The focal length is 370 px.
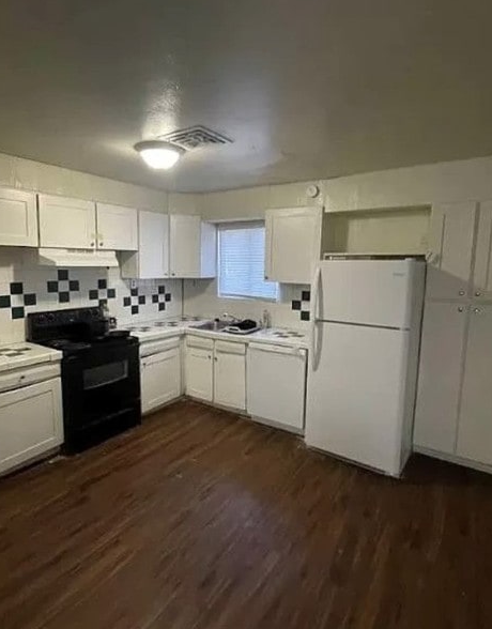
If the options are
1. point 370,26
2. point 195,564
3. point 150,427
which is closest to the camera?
point 370,26

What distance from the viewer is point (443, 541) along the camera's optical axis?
2.21 m

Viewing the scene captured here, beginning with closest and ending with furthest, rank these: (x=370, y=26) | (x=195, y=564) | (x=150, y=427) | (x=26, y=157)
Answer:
1. (x=370, y=26)
2. (x=195, y=564)
3. (x=26, y=157)
4. (x=150, y=427)

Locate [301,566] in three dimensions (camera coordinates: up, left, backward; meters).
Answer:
(-1.26, -0.27, -1.99)

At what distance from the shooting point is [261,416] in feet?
11.5

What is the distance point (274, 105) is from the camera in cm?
172

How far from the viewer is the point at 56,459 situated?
2.83 m

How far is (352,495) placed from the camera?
2581 millimetres

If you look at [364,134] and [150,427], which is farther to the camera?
[150,427]

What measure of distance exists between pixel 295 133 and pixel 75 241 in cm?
196

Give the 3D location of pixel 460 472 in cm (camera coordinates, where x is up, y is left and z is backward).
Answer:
(-115, -157, -293)

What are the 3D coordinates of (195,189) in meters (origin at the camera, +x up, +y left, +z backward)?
(1.32, 0.54, -3.78)

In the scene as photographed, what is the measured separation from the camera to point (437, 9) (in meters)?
1.09

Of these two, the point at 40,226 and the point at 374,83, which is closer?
the point at 374,83

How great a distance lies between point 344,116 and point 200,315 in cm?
298

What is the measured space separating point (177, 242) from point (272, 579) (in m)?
2.99

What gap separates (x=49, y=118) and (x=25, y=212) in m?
1.01

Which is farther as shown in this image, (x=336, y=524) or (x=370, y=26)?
(x=336, y=524)

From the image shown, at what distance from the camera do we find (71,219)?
2.91 m

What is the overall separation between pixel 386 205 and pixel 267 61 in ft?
6.56

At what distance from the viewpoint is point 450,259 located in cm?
284

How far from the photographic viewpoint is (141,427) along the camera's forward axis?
11.1ft

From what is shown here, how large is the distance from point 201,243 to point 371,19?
10.00 feet
